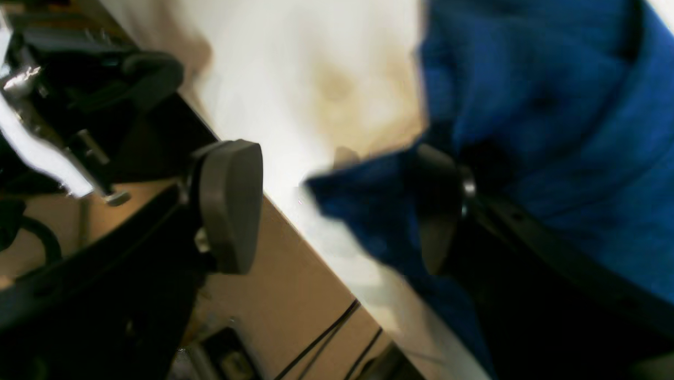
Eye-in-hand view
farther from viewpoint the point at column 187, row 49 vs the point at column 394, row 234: The point at column 187, row 49.
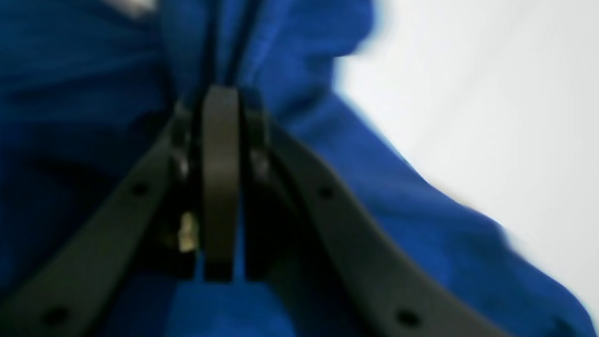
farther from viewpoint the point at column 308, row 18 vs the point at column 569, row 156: The point at column 569, row 156.
